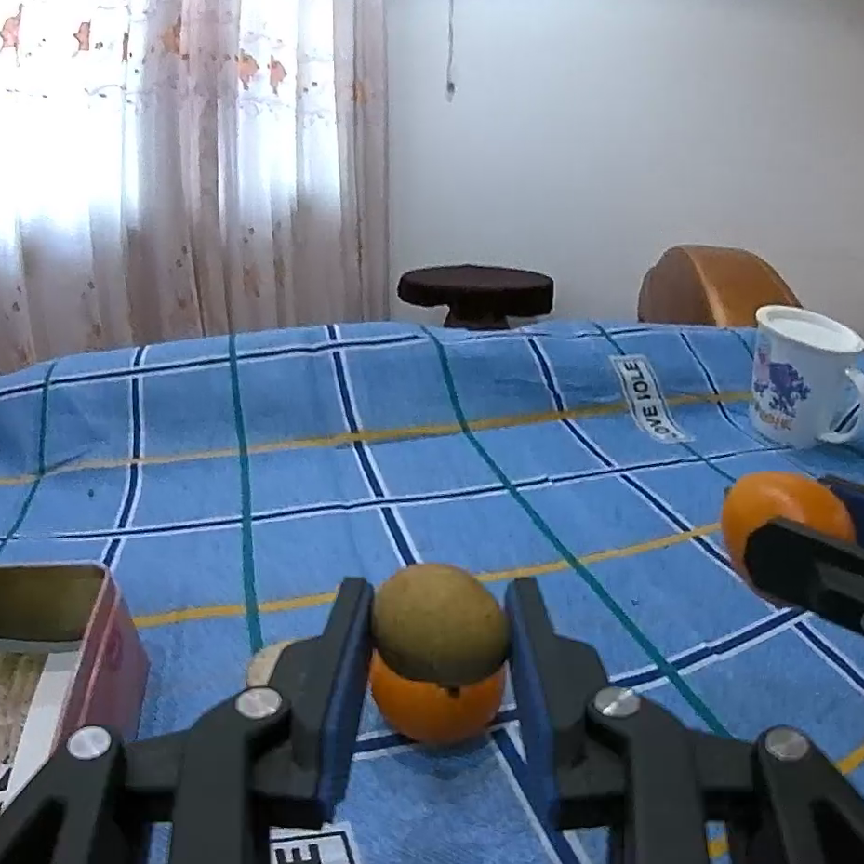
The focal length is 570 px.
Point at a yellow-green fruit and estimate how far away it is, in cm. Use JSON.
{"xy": [442, 628], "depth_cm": 10.2}
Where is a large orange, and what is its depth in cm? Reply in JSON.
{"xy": [432, 711], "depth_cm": 16.5}
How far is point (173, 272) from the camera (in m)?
1.239
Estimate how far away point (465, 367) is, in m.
0.418
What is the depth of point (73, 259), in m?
0.982
